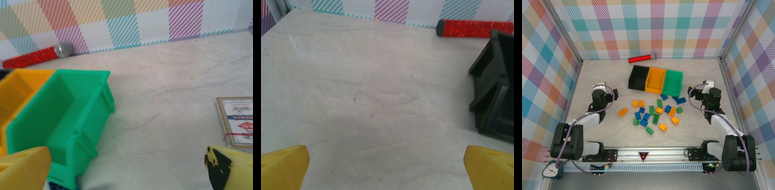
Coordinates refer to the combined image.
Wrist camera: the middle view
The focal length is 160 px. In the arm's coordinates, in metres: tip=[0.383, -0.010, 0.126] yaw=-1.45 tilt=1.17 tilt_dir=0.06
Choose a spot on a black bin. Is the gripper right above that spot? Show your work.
Black bin: at (494, 90)
Going straight down, the gripper lands at: (375, 188)
Offset right in the image ≈ 0.148 m
Offset up in the image ≈ 0.100 m
Image right, in the arm's axes = (cos(yaw), sin(yaw)) = (cos(-1.45), sin(-1.45)) = (0.121, -0.993)
Image up, in the arm's axes = (-sin(yaw), cos(yaw)) = (0.993, 0.121)
Move = offset right · image right + offset up · image up = 0.148 · (0.121, -0.993) + 0.100 · (0.993, 0.121) = (0.117, -0.135) m
New position = tip + move = (0.383, -0.010) + (0.117, -0.135) = (0.500, -0.145) m
Length of the move = √(0.117² + (-0.135)²) = 0.179 m
Lined up (within 0.02 m)? 0.179 ≥ 0.02, so no
